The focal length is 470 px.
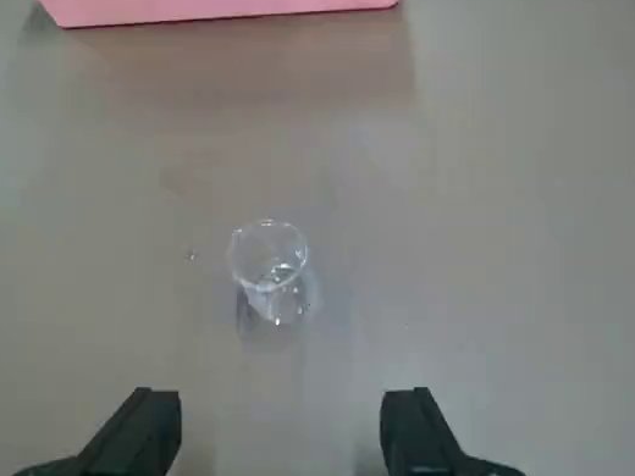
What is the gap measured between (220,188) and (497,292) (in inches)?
7.12

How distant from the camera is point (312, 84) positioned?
0.35 metres

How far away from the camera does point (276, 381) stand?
0.787 feet

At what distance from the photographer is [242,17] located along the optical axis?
406mm

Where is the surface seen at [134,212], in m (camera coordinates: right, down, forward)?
(-0.118, -0.016, 0.304)

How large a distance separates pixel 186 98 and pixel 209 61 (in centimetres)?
4.3

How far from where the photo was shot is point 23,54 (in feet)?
1.32

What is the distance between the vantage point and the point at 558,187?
0.29 meters

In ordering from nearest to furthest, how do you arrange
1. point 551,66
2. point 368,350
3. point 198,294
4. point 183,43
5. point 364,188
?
point 368,350 < point 198,294 < point 364,188 < point 551,66 < point 183,43

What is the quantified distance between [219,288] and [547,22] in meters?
0.33

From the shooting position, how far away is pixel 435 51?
1.195 feet

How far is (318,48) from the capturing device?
377mm

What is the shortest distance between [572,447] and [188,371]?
190 millimetres

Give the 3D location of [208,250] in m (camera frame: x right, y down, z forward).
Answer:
(-0.066, 0.008, 0.285)

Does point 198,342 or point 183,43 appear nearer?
point 198,342

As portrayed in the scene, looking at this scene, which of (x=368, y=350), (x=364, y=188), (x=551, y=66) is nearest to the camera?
(x=368, y=350)

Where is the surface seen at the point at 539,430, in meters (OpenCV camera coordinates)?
(0.104, 0.091, 0.219)

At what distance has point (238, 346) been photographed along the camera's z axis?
9.90 inches

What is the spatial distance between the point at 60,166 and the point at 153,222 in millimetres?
93

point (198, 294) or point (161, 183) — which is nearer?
point (198, 294)

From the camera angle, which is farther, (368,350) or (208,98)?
(208,98)

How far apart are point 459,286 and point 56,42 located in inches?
15.43

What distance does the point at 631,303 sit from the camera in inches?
9.76
